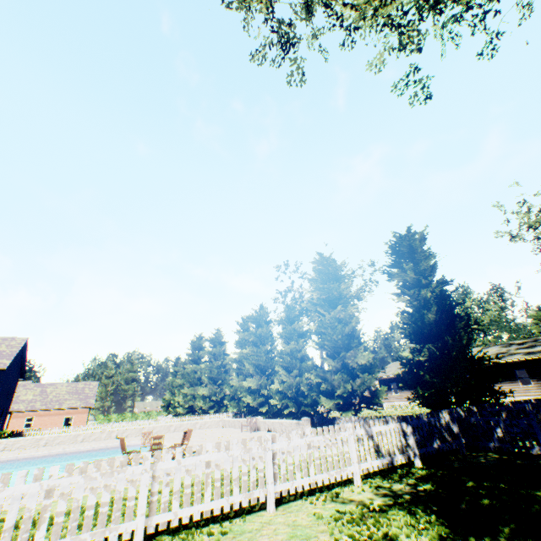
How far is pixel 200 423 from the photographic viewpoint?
91.1 ft

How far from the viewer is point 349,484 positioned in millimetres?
7145

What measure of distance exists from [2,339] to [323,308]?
38.5 metres

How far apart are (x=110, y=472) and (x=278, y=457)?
26.6ft

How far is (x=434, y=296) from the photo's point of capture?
15656mm

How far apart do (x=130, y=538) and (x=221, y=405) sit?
3269 centimetres

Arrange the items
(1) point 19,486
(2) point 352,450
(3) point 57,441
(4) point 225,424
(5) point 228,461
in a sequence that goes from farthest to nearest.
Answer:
(4) point 225,424
(3) point 57,441
(2) point 352,450
(5) point 228,461
(1) point 19,486

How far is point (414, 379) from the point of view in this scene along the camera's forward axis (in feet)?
49.0

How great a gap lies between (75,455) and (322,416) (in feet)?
57.8

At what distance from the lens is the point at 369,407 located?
18344mm

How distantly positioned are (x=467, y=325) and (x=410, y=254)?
511cm

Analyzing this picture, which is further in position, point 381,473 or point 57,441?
point 57,441

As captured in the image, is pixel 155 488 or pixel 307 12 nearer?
pixel 155 488

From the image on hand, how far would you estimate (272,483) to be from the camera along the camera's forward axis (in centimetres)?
606

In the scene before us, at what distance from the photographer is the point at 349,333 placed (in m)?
20.8

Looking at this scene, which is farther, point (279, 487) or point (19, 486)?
point (279, 487)

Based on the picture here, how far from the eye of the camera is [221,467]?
1003 cm

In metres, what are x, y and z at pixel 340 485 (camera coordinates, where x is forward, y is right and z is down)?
(7.28, 1.88, 5.79)

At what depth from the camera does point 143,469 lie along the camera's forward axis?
199 inches

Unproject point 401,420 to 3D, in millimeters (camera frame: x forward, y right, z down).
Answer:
(8883, 4316, 4927)

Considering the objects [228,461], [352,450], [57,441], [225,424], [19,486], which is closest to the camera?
[19,486]

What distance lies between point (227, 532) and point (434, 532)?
3.55 metres

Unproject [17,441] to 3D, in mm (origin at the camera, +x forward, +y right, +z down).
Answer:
(21000, -19655, 13289)
